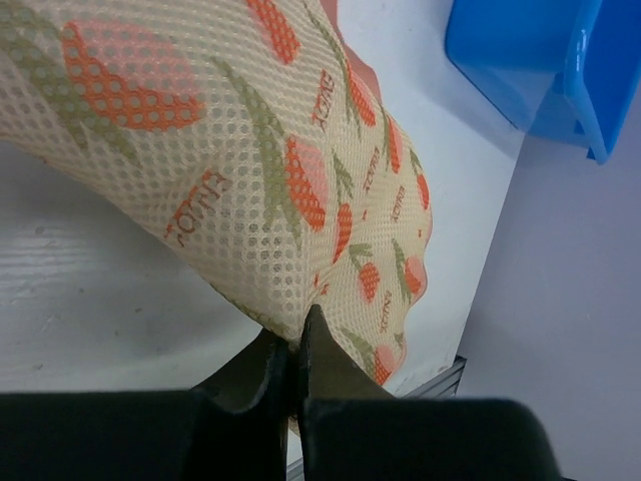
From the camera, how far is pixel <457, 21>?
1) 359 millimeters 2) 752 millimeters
1
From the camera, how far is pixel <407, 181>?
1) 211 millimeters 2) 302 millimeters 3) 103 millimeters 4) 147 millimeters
1
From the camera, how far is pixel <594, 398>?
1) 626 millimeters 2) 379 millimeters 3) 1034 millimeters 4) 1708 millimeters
1
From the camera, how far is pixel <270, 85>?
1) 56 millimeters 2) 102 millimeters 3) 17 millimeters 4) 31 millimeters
2
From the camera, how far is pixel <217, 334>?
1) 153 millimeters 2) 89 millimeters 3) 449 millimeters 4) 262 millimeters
4
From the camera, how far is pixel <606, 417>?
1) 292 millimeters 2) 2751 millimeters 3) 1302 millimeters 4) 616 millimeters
4
